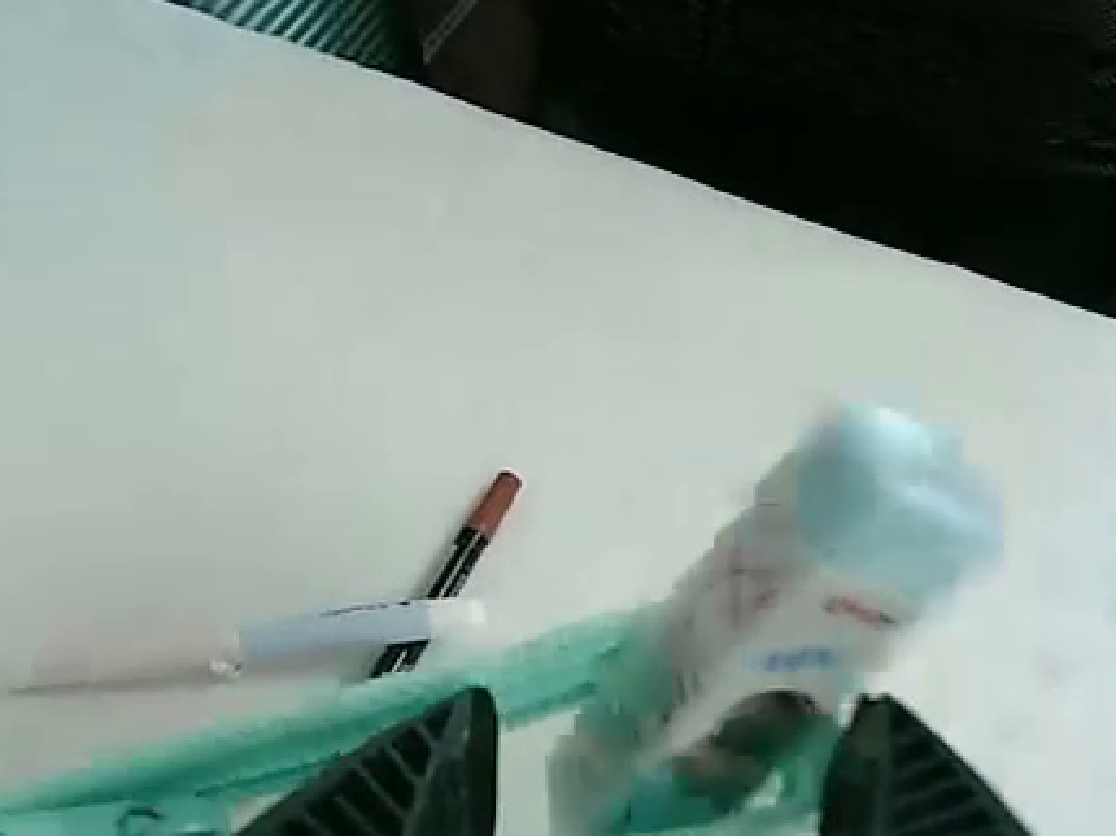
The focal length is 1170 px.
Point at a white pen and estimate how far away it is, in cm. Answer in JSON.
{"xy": [94, 658], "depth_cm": 35.6}
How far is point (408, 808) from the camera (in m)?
0.117
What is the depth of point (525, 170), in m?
0.445
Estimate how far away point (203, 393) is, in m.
0.407
